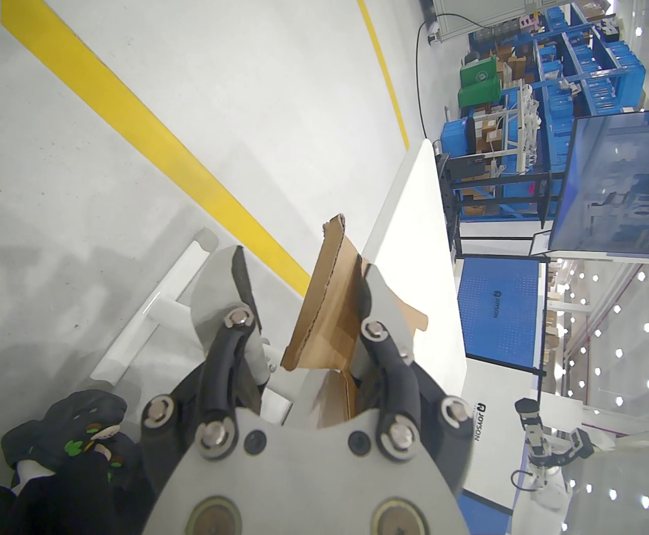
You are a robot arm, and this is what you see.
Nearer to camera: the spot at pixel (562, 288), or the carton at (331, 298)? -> the carton at (331, 298)
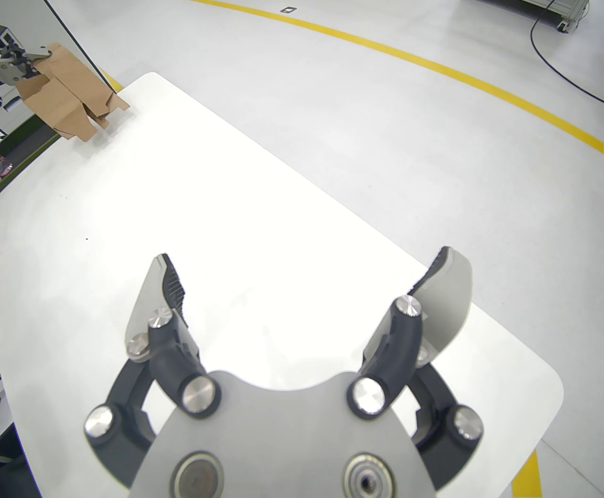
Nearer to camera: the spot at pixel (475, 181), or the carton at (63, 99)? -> the carton at (63, 99)
